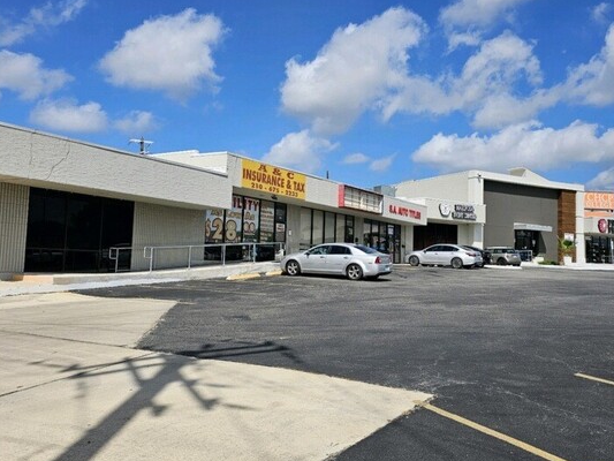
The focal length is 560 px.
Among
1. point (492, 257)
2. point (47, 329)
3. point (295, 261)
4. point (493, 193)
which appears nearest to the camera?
point (47, 329)

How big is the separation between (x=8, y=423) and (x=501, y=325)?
347 inches

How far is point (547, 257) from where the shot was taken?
53.6 m

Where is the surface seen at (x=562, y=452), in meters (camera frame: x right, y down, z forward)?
(2.14, 1.85, 4.60)

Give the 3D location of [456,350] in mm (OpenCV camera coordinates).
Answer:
(2325, 1867, 8603)

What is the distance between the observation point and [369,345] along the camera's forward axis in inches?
358

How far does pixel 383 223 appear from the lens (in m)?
40.8

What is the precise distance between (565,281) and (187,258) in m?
16.8

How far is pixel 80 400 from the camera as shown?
6033 millimetres

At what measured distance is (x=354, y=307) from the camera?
45.8 feet

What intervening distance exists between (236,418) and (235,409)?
30 cm

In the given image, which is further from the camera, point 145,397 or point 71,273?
point 71,273

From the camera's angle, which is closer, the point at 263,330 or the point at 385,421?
the point at 385,421

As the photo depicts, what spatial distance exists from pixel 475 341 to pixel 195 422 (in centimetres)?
557

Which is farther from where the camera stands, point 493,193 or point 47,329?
point 493,193

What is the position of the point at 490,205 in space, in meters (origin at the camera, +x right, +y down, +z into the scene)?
(16.67, -2.24, 50.13)

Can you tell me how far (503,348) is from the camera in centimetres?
878

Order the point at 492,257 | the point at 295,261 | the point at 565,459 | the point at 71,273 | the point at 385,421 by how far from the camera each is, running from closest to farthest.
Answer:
the point at 565,459, the point at 385,421, the point at 71,273, the point at 295,261, the point at 492,257

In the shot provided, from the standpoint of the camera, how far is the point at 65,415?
5.57 metres

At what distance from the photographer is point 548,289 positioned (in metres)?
19.8

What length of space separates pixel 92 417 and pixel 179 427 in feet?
2.99

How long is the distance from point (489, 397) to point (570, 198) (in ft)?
178

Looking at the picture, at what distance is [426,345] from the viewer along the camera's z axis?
9077mm
